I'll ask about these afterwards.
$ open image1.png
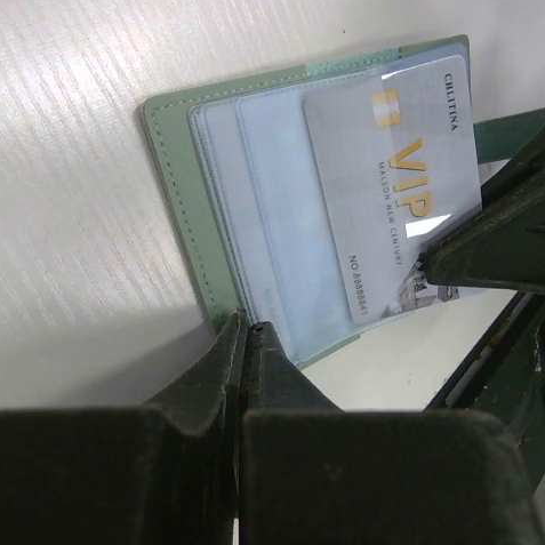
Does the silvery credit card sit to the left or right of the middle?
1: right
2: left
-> 1
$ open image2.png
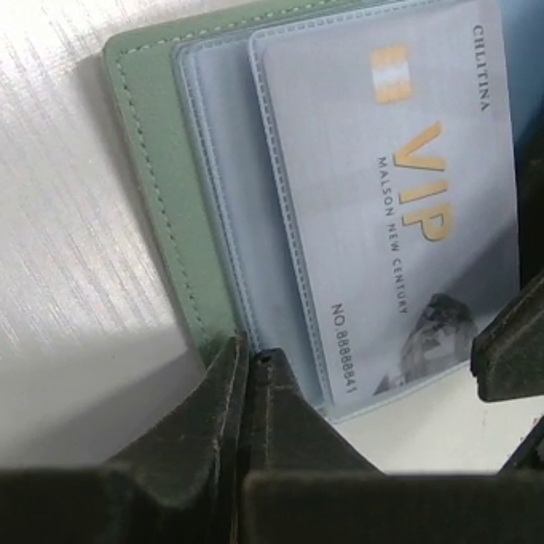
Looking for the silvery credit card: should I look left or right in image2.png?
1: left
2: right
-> 2
